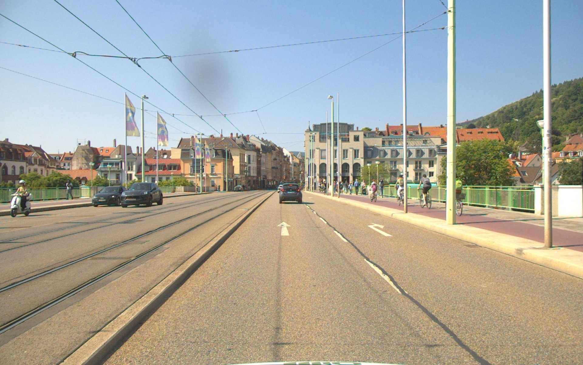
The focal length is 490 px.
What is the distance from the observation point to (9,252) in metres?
10.3

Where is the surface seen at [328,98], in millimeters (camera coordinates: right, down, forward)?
(3663, -8707, 55502)

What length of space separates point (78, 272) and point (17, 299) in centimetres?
197

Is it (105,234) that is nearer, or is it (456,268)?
(456,268)

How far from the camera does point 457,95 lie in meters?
16.2

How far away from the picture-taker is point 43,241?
12.4m

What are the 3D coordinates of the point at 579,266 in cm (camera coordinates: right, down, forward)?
(478, 141, 829)

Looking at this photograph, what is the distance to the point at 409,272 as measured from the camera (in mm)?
8374

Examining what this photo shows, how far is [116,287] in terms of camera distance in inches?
267

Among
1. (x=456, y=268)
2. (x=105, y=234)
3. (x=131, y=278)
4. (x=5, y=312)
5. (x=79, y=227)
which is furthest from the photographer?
(x=79, y=227)

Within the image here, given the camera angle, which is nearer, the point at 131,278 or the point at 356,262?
the point at 131,278

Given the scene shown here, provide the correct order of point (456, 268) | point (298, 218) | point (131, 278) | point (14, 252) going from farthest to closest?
point (298, 218)
point (14, 252)
point (456, 268)
point (131, 278)

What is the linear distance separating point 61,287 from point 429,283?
17.5ft

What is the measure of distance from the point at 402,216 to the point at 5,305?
16751 millimetres

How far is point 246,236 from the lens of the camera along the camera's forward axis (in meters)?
13.9

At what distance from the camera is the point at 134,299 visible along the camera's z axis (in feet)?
19.8

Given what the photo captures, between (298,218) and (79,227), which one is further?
(298,218)

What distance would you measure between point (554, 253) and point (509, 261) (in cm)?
82

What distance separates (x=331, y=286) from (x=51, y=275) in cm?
443

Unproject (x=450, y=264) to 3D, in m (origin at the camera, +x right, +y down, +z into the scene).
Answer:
(2.93, 1.53, 9.28)

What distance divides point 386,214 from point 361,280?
16.2 m

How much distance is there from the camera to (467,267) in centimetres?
898

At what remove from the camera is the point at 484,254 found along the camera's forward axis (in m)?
10.7
